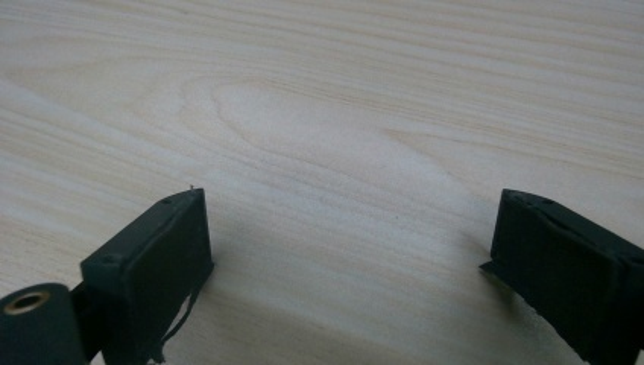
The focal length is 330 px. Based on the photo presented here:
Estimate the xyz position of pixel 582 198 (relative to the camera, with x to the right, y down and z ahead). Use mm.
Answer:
(86, 5, 108)

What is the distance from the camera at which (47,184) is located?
0.369ft

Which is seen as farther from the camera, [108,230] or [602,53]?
[602,53]

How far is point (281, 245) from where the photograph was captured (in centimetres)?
10.2

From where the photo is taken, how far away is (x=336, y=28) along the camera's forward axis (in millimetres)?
149

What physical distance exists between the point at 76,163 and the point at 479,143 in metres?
0.144

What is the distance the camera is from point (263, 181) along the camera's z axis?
112 mm

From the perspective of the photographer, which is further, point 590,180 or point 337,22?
point 337,22

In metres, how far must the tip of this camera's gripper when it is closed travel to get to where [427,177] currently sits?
0.029

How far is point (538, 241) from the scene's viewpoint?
0.071 metres

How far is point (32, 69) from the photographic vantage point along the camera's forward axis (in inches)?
5.47

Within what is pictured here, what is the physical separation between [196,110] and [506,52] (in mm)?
132

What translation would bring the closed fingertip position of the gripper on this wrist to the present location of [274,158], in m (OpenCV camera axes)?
(-0.025, -0.015, 0.004)

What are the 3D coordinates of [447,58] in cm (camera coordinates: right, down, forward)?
(5.3, -5.2, 14.0)

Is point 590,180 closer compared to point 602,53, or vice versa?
point 590,180

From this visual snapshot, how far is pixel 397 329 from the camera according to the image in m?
0.090

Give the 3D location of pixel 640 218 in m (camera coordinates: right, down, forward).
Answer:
(0.102, 0.012, 0.105)

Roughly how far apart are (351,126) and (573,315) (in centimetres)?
8.4

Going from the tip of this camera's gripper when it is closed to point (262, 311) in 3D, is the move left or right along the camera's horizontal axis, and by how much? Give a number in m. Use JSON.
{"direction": "left", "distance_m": 0.026}

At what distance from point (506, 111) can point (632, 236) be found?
2.21 inches

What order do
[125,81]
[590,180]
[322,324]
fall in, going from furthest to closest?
[125,81], [590,180], [322,324]

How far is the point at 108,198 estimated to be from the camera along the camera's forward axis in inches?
4.33

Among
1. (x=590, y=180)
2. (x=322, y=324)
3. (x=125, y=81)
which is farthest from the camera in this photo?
(x=125, y=81)

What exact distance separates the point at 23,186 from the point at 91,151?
2.4 centimetres

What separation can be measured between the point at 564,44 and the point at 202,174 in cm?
16.1

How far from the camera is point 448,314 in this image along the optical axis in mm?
92

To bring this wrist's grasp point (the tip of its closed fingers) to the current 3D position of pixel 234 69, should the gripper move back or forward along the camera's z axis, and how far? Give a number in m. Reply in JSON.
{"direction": "forward", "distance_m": 0.025}
